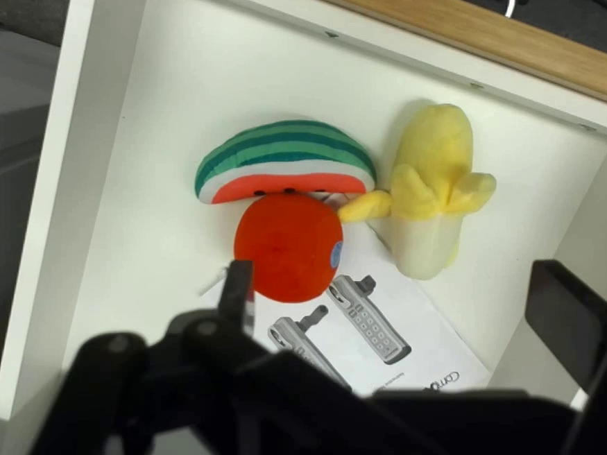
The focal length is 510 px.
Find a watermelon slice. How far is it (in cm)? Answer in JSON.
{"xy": [286, 156], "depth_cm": 34.7}
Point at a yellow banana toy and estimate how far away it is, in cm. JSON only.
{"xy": [441, 192], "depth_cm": 35.1}
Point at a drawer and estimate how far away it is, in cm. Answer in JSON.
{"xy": [207, 53], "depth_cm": 37.5}
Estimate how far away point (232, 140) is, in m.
0.362
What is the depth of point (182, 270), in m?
0.431
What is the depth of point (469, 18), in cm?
25.2
